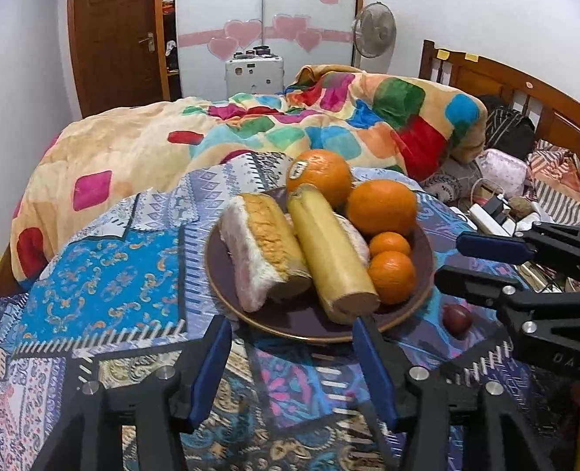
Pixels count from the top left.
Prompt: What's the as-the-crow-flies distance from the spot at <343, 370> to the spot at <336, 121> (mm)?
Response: 621 mm.

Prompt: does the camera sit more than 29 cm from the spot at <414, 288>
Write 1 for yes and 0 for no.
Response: 0

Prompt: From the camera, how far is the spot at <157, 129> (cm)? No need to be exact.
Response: 58 cm.

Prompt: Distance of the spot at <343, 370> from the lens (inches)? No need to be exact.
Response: 6 in.

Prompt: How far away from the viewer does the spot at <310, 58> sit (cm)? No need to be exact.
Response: 176 cm.

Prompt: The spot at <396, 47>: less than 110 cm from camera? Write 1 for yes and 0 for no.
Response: 0

